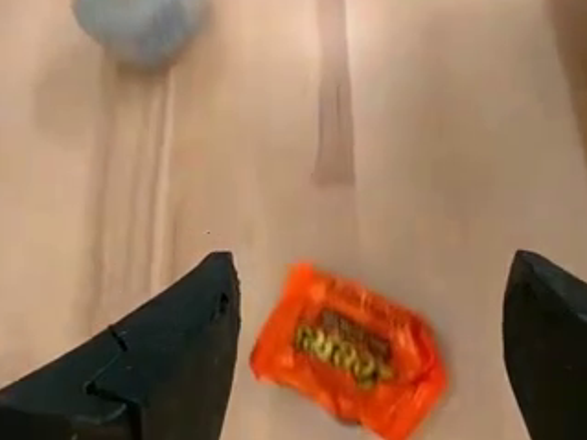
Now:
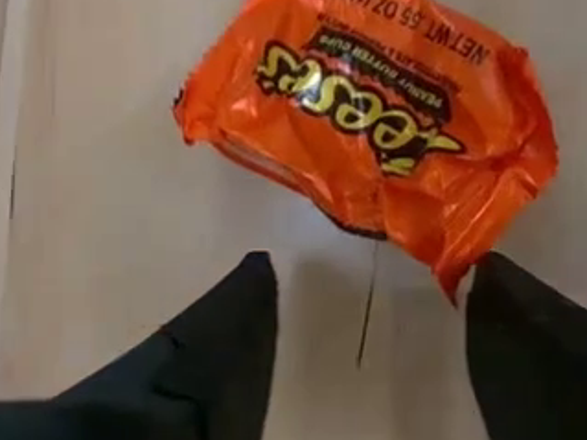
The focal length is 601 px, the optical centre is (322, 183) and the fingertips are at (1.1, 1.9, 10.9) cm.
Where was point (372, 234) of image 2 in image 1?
[354, 424]
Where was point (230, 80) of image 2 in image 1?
[278, 344]
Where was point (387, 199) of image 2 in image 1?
[361, 404]
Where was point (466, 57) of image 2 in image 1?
[395, 326]
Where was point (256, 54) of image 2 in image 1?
[290, 328]
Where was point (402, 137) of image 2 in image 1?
[368, 368]
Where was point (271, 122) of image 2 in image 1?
[300, 366]
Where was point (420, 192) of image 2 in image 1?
[377, 399]
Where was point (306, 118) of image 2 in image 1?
[316, 367]
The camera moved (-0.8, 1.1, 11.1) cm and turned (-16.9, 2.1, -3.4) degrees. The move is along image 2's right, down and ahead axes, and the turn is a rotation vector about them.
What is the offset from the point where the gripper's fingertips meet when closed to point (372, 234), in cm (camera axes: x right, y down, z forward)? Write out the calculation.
Match in image 1: (354, 424)
Lens distortion: small
With the camera's turn undone = (354, 424) rotated by (16.9, -2.1, 3.4) degrees = (322, 236)
Parallax in x = 322 - 372 = -50 px
Pixels from centre = 322 - 322 = 0 px
Depth = (focal length × move right - pixels from centre × move ahead) / parallax = (601 × (-0.8) - 0 × 11.1) / (-50) = (-480.8 - 0) / (-50) = -480.8 / (-50) = 9.6 cm
Right of the camera = (x - centre x) × depth / focal length = (372 - 322) × 9.6 / 601 = 0.8 cm
Down from the camera = (y - centre y) × depth / focal length = (234 - 183) × 9.6 / 601 = 0.8 cm
Offset = (right, down, depth) - fingertips = (0.8, 0.8, 9.6) - (1.1, 1.9, 10.9) = (-0.3, -1.1, -1.3) cm
Would closing now pinch that exact spot? maybe
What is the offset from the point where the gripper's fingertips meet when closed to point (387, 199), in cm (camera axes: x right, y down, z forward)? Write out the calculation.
Match in image 1: (361, 404)
Lens distortion: small
With the camera's turn undone = (361, 404) rotated by (16.9, -2.1, 3.4) degrees = (330, 219)
Parallax in x = 330 - 387 = -57 px
Pixels from centre = 330 - 322 = 8 px
Depth = (focal length × move right - pixels from centre × move ahead) / parallax = (601 × (-0.8) - 8 × 11.1) / (-57) = (-480.8 - 88.8) / (-57) = -569.6 / (-57) = 10.0 cm
Right of the camera = (x - centre x) × depth / focal length = (387 - 322) × 10.0 / 601 = 1.1 cm
Down from the camera = (y - centre y) × depth / focal length = (199 - 183) × 10.0 / 601 = 0.3 cm
Offset = (right, down, depth) - fingertips = (1.1, 0.3, 10.0) - (1.1, 1.9, 10.9) = (0.0, -1.6, -0.9) cm
Would closing now pinch that exact spot? no
